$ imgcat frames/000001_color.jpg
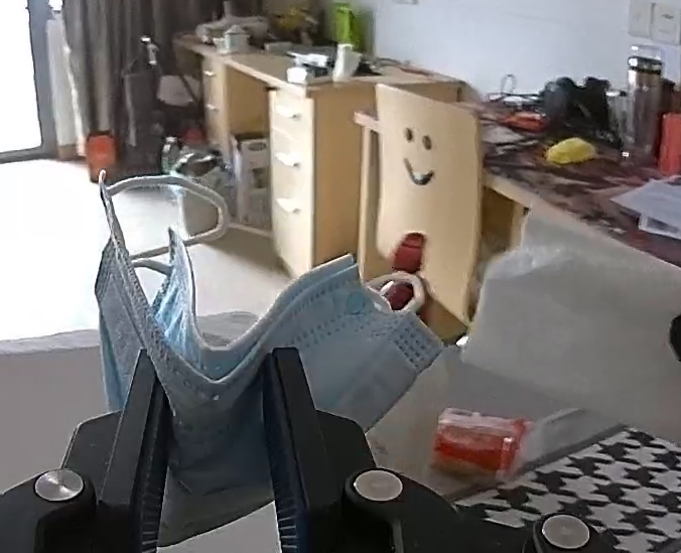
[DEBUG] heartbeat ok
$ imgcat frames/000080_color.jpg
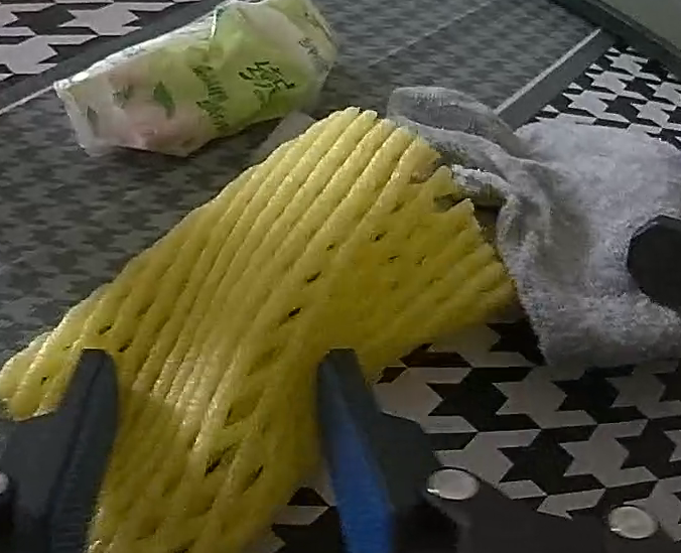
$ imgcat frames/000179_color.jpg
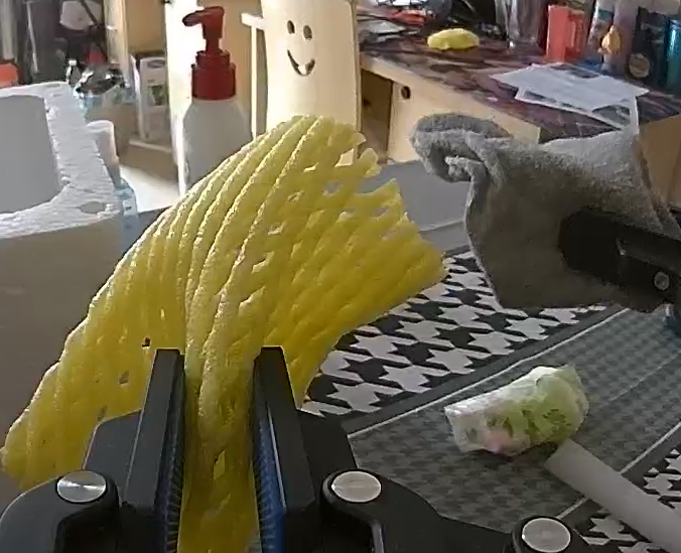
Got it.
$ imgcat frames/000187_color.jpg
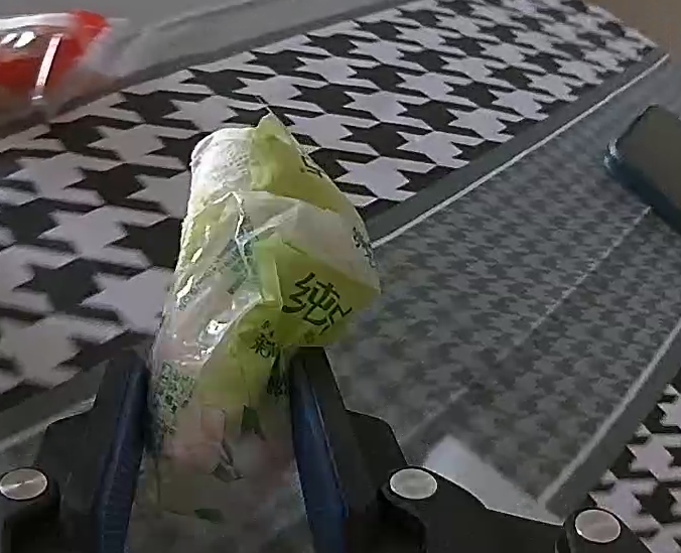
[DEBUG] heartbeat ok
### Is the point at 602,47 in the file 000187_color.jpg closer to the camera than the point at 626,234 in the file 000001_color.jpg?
yes

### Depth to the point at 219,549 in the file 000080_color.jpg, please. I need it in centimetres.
about 10.2 cm

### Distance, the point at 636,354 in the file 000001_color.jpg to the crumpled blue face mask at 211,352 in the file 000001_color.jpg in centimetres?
about 13.8 cm

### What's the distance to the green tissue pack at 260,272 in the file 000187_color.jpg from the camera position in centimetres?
about 11.2 cm

